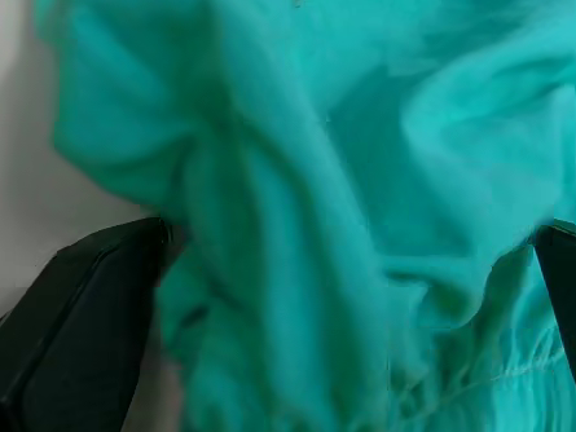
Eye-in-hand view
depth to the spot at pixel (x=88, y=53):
0.08 meters.
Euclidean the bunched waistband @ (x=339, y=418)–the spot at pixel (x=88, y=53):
0.07 meters.
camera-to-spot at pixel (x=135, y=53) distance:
0.08 meters.
